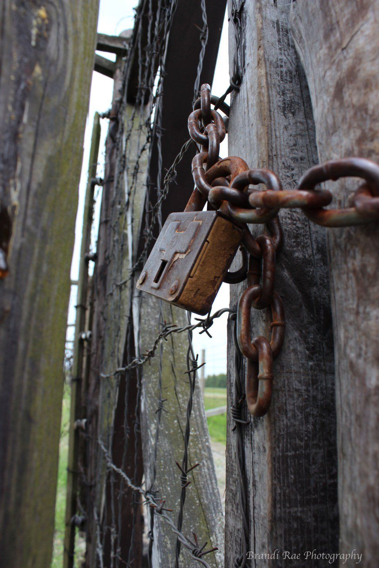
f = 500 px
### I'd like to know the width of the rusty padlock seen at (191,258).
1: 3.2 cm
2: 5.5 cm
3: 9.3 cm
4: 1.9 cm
2

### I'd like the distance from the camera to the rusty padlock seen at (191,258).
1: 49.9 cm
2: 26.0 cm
2

